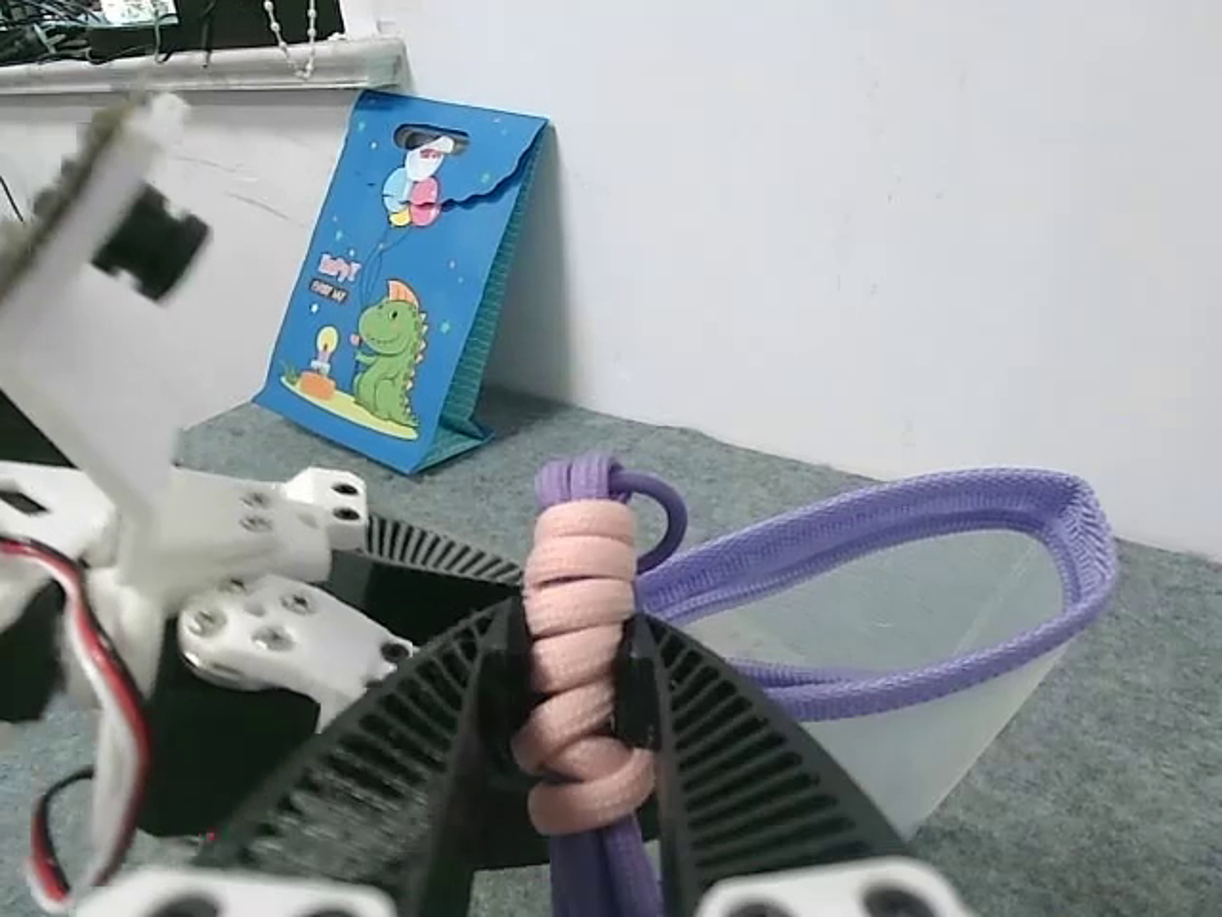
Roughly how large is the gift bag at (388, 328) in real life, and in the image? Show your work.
Real size: about 26.7 cm
Edge pixels: (366, 453), (429, 101)
Apparent size = sqrt((429 - 366)^2 + (453 - 101)^2) = 358 px
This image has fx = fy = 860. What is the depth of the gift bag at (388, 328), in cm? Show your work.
Distance from the camera = focal length * real size / apparent size = 860 * 26.7 / 358 = 64.1 cm
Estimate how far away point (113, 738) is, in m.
0.133
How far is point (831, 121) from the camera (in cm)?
49.7
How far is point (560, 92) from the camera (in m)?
0.588
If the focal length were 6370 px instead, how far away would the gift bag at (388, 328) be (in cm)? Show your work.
Distance from the camera = focal length * real size / apparent size = 6370 * 26.7 / 358 = 475.1 cm
